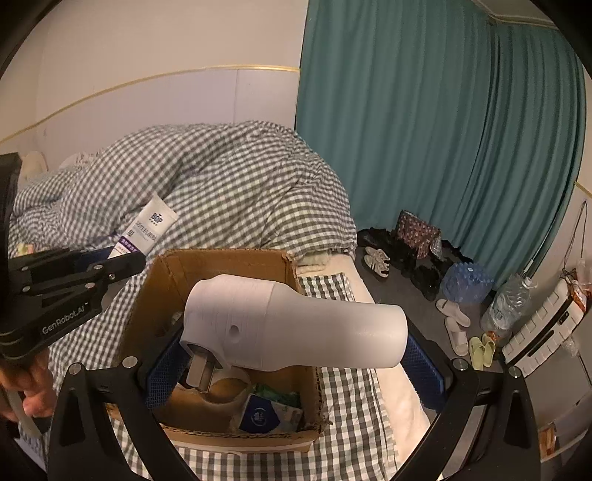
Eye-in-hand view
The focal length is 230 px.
So how far away from us is the spot at pixel (x=426, y=315) in this picture?
(a) 204.1 centimeters (b) 119.0 centimeters
Answer:
b
So how far away from us is the spot at pixel (x=189, y=143) in this picture?
(a) 24.9 centimeters (b) 43.8 centimeters (c) 77.1 centimeters
Answer:
b
So how far away from us is the spot at pixel (x=433, y=74) in this picture?
(a) 99.8 centimeters (b) 44.6 centimeters (c) 29.9 centimeters (d) 66.8 centimeters
Answer:
a
So how far away from us is the spot at pixel (x=188, y=184) in this picture?
(a) 68.8 centimeters (b) 103.6 centimeters (c) 30.4 centimeters (d) 45.7 centimeters
Answer:
d
